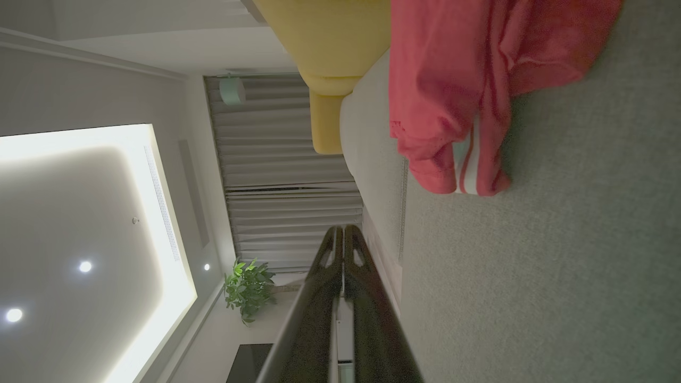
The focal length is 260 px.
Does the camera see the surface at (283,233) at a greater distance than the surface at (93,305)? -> yes
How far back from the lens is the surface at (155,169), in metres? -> 2.74
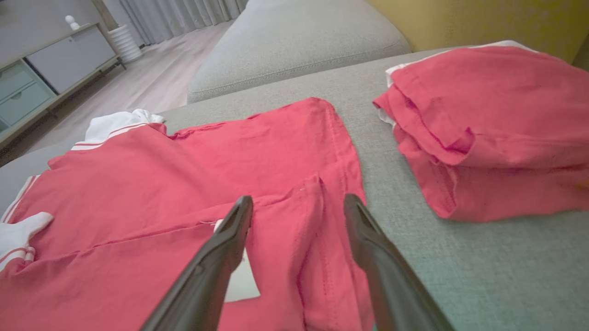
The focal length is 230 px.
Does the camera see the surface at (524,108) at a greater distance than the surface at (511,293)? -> yes
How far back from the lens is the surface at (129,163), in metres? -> 0.25
